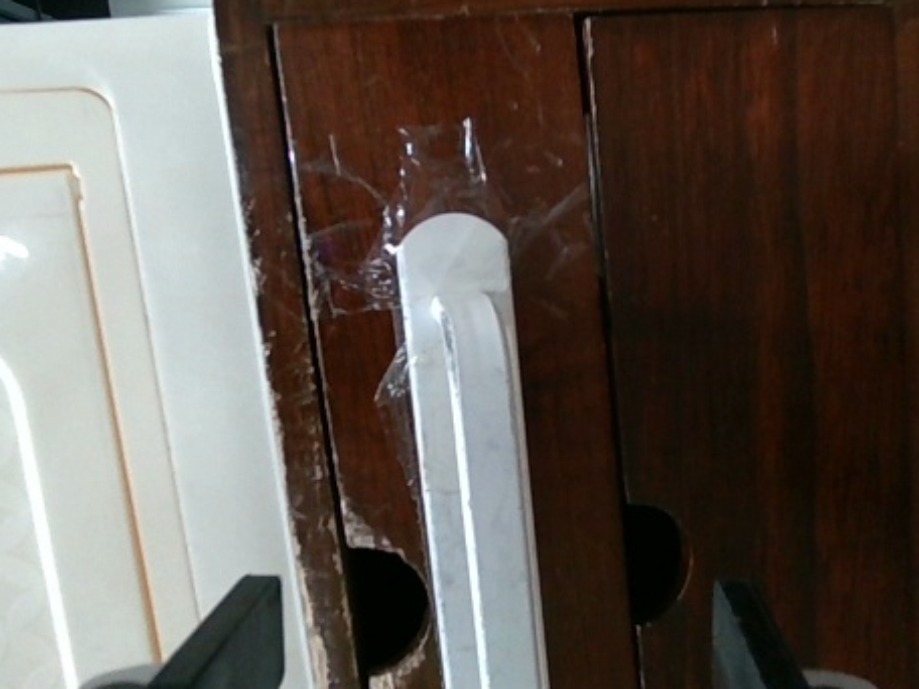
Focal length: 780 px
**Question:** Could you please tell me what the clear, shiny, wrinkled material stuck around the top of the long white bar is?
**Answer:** Clear adhesive tape

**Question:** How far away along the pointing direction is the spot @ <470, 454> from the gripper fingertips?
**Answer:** Approximately 1.0 inches.

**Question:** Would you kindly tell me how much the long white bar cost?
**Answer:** I'm sorry, but the photo doesn't show what the white bar cost.

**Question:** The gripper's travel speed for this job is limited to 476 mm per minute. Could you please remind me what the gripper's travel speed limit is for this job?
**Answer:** 476 mm per minute

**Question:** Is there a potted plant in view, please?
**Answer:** No, there isn't.

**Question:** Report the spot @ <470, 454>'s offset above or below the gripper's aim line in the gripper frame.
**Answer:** Roughly 0.5 inches up.

